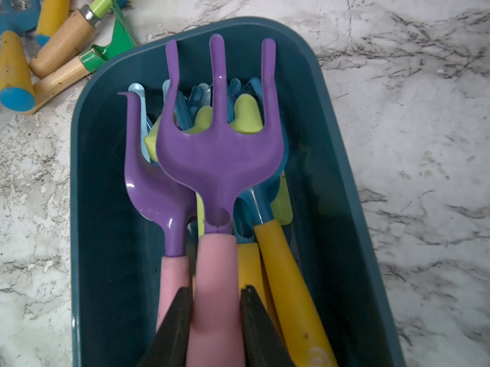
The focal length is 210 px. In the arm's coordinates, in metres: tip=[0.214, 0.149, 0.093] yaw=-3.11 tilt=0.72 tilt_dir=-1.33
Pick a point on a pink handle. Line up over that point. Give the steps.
Pink handle: at (217, 280)
Where the gripper would land: (216, 301)
Gap right in the image ≈ 0.002 m
Gap up in the image ≈ 0.010 m
Image right, in the arm's axes = (cos(yaw), sin(yaw)) = (cos(-3.11), sin(-3.11)) = (-1.000, -0.032)
Image up, in the arm's axes = (-sin(yaw), cos(yaw)) = (0.032, -1.000)
Move = gap right * image right + gap up * image up = 0.002 * (-1.000, -0.032) + 0.010 * (0.032, -1.000) = (-0.002, -0.010) m
New position = tip + move = (0.214, 0.149) + (-0.002, -0.010) = (0.212, 0.139) m
Length of the move = sqrt((-0.002)^2 + (-0.010)^2) = 0.010 m
Lined up to begin with (within 0.02 m)? 0.010 < 0.02, so yes
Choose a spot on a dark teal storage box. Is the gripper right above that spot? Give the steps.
Dark teal storage box: at (76, 192)
Where the gripper would land: (216, 301)
Gap right in the image ≈ -0.097 m
Gap up in the image ≈ 0.050 m
Image right, in the arm's axes = (cos(yaw), sin(yaw)) = (cos(-3.11), sin(-3.11)) = (-1.000, -0.032)
Image up, in the arm's axes = (-sin(yaw), cos(yaw)) = (0.032, -1.000)
Move = gap right * image right + gap up * image up = -0.097 * (-1.000, -0.032) + 0.050 * (0.032, -1.000) = (0.099, -0.047) m
New position = tip + move = (0.214, 0.149) + (0.099, -0.047) = (0.313, 0.102) m
Length of the move = sqrt(0.099^2 + (-0.047)^2) = 0.110 m
Lined up (within 0.02 m)? 0.110 >= 0.02, so no
